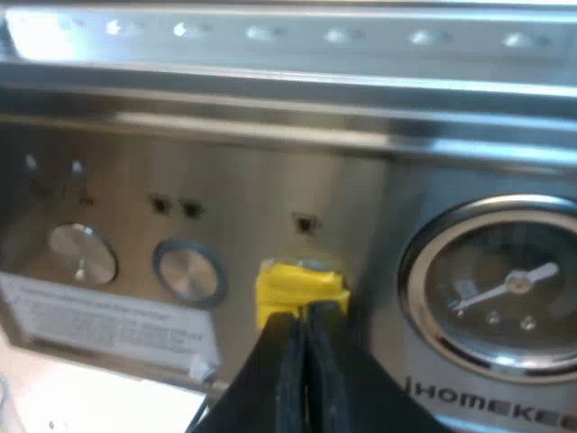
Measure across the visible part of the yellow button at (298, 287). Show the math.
True size ~ 2.2 cm
Opposite edges: (255, 297), (345, 277)
Size in pixels = sqrt((345 - 255)**2 + (297 - 277)**2) = 92 px
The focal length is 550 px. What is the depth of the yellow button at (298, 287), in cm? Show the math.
Depth = focal length * true size / size in pixels = 550 * 2.2 / 92 = 13.2 cm
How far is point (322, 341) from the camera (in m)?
0.100
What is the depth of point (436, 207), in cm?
10.4
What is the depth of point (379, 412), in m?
0.075
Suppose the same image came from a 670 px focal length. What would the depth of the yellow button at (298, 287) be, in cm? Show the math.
Depth = focal length * true size / size in pixels = 670 * 2.2 / 92 = 16.0 cm
